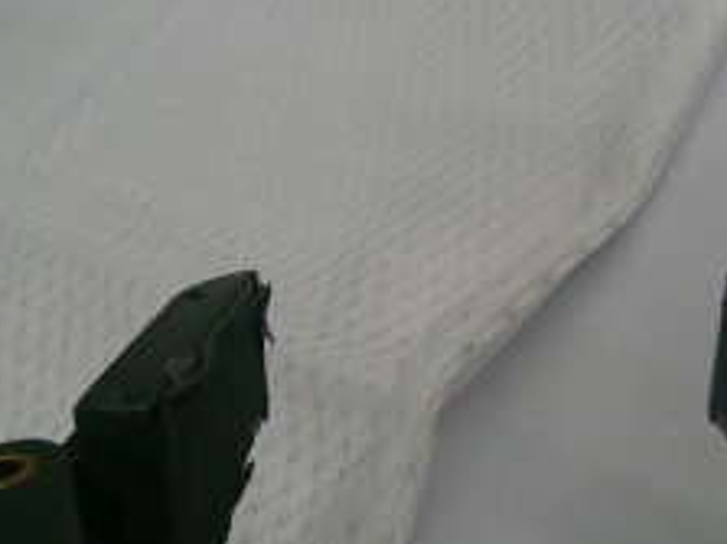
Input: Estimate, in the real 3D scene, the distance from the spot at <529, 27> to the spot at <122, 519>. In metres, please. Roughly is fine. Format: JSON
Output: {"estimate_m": 0.20}
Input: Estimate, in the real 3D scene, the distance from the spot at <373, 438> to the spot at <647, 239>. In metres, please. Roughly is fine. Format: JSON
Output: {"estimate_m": 0.08}
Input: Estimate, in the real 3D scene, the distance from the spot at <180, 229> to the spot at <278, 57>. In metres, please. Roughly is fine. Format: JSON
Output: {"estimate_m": 0.07}
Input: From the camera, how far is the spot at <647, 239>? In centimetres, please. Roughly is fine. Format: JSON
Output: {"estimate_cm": 17}
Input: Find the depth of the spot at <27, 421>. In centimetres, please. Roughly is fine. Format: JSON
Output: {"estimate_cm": 19}
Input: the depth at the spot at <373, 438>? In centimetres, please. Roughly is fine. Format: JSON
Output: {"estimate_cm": 16}
